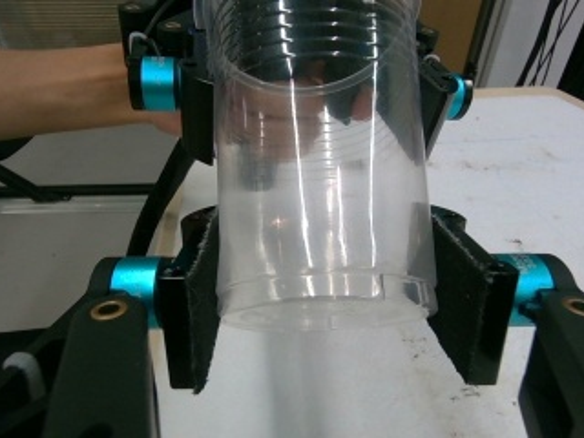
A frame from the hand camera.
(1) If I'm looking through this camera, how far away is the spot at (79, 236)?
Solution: 1413mm
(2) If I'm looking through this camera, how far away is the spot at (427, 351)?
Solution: 225mm
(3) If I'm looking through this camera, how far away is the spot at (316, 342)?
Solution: 229mm
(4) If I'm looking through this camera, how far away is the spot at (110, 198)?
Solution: 1561mm
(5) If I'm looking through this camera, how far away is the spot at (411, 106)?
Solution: 90mm
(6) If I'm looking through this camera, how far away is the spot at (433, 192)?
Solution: 363mm
